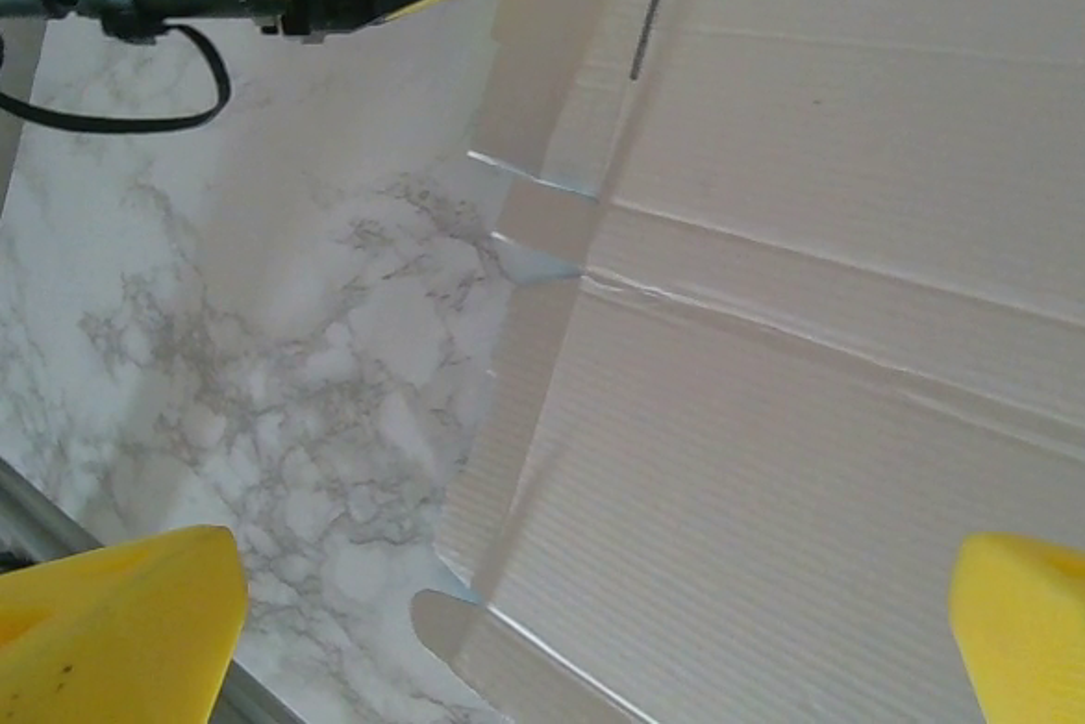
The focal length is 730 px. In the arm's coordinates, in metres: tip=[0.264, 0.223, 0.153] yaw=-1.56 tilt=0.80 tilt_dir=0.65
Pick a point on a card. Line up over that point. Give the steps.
Card: at (871, 299)
Spot straight below the gripper: (850, 487)
Error right in the picture ≈ 0.009 m
Error up in the picture ≈ 0.055 m
Picture right, in the arm's axes = (cos(yaw), sin(yaw)) = (cos(-1.56), sin(-1.56)) = (0.011, -1.000)
Picture up, in the arm's axes = (-sin(yaw), cos(yaw)) = (1.000, 0.011)
Move = error right × picture right + error up × picture up = 0.009 × (0.011, -1.000) + 0.055 × (1.000, 0.011) = (0.055, -0.008) m
Goal = tip + move = (0.264, 0.223) + (0.055, -0.008) = (0.319, 0.215) m
Length of the move = √(0.055² + (-0.008)²) = 0.056 m
Lined up before moving (within 0.02 m)? 0.056 ≥ 0.02, so no
